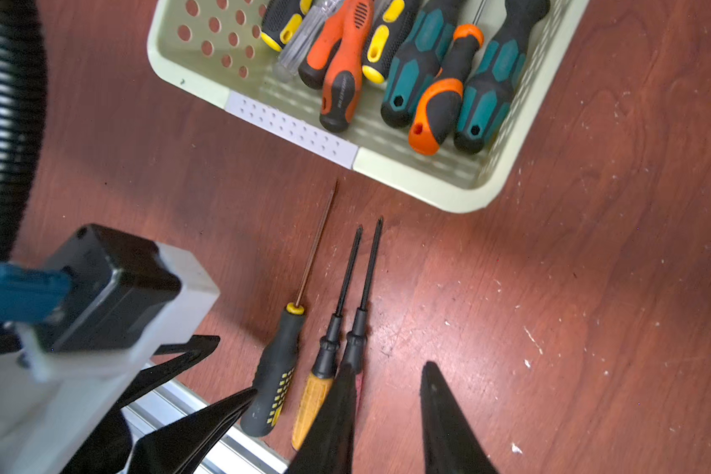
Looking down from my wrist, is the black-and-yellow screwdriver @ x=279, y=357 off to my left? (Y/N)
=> Y
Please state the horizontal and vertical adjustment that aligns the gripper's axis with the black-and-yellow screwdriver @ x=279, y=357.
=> 8.8 cm to the left and 9.3 cm down
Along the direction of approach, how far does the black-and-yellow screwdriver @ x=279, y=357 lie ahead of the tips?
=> 8.4 cm
